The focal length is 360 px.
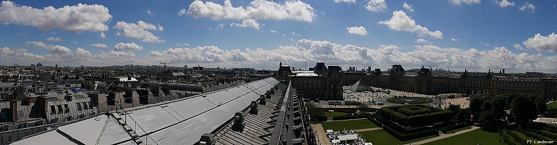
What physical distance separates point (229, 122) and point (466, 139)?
52637mm

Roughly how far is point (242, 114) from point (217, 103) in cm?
544

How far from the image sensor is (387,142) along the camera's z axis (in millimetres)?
61219

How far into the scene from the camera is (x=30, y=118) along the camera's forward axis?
32.4m

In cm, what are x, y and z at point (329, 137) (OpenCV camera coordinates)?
(879, 1114, 6303)

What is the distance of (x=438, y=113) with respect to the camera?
7225cm

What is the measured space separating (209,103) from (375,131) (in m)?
48.3

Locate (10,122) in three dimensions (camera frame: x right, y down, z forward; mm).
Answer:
(-22443, 4207, 30484)

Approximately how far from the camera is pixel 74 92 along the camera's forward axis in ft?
141

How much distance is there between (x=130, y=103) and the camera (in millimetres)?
38281

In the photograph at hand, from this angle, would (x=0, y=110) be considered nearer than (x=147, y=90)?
Yes

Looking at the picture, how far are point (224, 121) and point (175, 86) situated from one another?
42.7 meters

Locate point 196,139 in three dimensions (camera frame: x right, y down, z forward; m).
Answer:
(-4.25, 3.44, 18.81)

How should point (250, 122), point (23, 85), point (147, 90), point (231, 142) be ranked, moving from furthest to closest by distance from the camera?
point (23, 85) → point (147, 90) → point (250, 122) → point (231, 142)

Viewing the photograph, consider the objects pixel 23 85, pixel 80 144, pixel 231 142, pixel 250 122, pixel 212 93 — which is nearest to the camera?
pixel 80 144

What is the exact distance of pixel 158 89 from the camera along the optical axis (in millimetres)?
45438

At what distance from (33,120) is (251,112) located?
19.4m

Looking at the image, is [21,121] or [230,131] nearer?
[230,131]

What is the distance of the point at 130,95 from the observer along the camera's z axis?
40.3 m

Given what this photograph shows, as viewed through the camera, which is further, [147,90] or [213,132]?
[147,90]

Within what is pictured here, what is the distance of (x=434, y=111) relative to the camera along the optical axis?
253 ft

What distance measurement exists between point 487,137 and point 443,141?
976 cm

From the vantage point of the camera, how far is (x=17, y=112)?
103 ft
